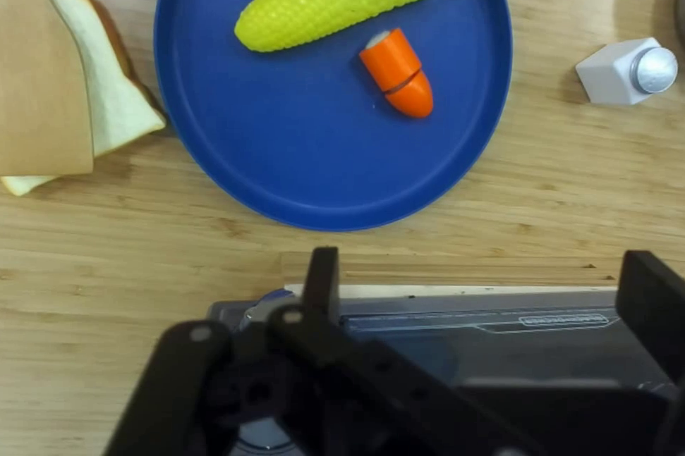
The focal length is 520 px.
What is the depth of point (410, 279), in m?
0.424
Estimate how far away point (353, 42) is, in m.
0.365
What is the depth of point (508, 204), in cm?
42.4
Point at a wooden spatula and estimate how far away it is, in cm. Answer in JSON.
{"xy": [30, 97], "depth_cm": 30.3}
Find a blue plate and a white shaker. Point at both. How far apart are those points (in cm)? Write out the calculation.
Blue plate: pixel (297, 136), depth: about 37.5 cm
White shaker: pixel (629, 70), depth: about 35.5 cm
Difference across the image: about 23.5 cm
Depth difference = 37.5 - 35.5 = 2.0 cm
Total distance = sqrt(difference across the image^2 + depth difference^2) = sqrt(23.5^2 + 2.0^2) = 23.6 cm
